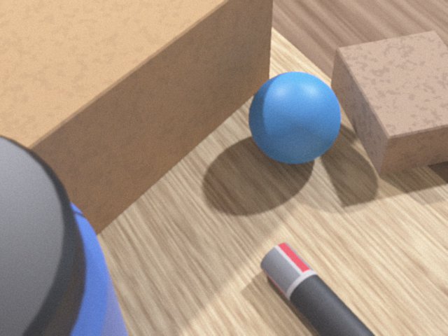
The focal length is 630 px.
* **extra depth of the battery at pixel (311, 294) over the spot at pixel (71, 313):** 11.0 cm
* **distance the box at pixel (396, 99) to the battery at pixel (311, 294):** 9.9 cm
* **sensor-to-box at pixel (396, 99) distance:** 27.4 cm
* **distance from camera to the ball at pixel (294, 117):** 25.5 cm
* **distance between the spot at pixel (101, 135) and the spot at pixel (0, 180):** 10.6 cm
* **more distant of the spot at pixel (50, 80) / the spot at pixel (265, 110):** the spot at pixel (265, 110)
* **camera-nearest of the spot at pixel (101, 135) and the spot at pixel (0, 180):** the spot at pixel (0, 180)
